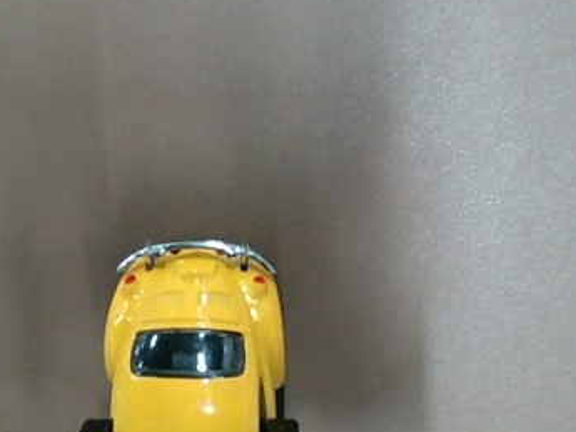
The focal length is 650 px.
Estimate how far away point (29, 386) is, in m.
0.19
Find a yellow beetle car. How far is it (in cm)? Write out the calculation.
Location: (196, 366)
Opposite edges: (114, 421), (261, 421)
Size in the image = 261 - 114 = 147 px
True size ≈ 3.3 cm
Depth = focal length * true size / size in the image = 650 * 3.3 / 147 = 14.6 cm
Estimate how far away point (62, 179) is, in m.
0.18
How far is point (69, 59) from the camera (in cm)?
17.3
